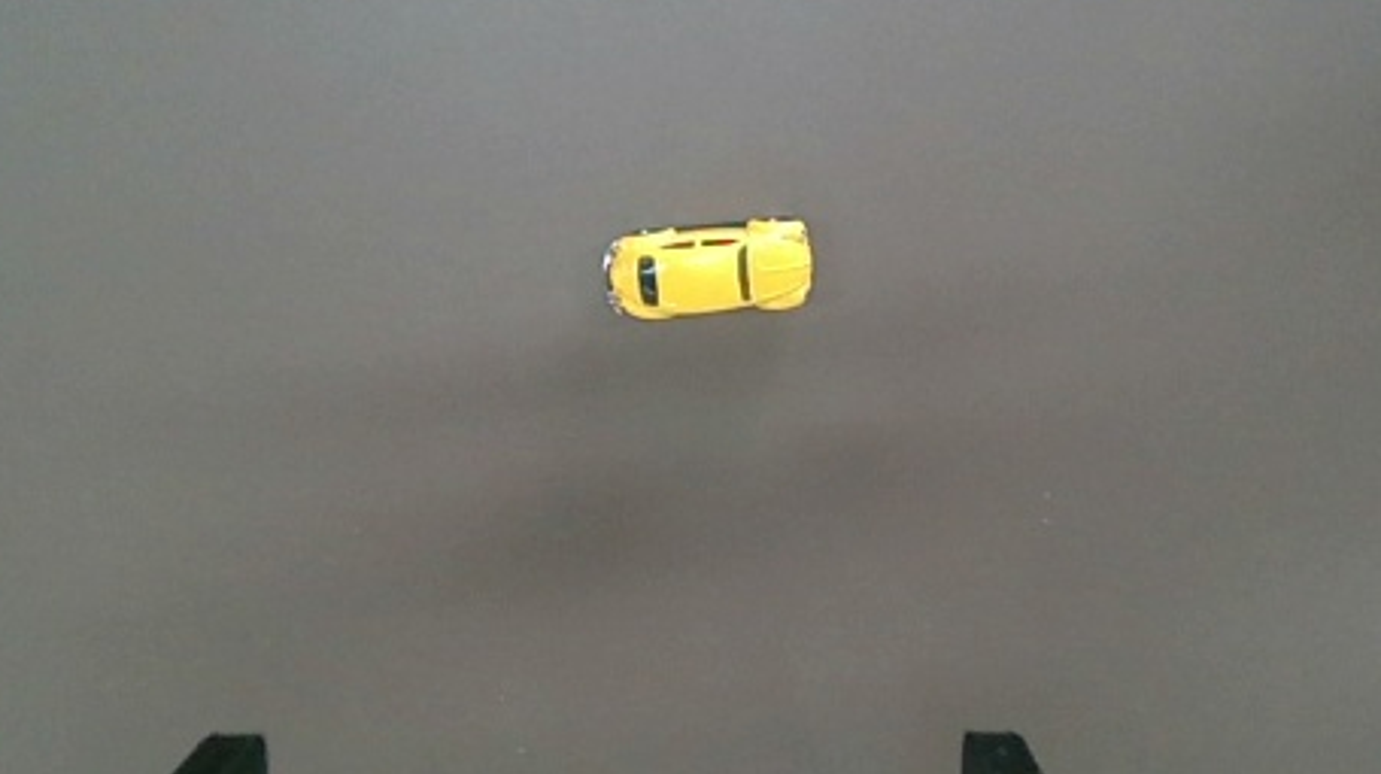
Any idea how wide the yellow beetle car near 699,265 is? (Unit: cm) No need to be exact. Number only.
4
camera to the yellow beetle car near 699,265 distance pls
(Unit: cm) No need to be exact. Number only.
60
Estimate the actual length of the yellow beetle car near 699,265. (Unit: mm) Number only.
108
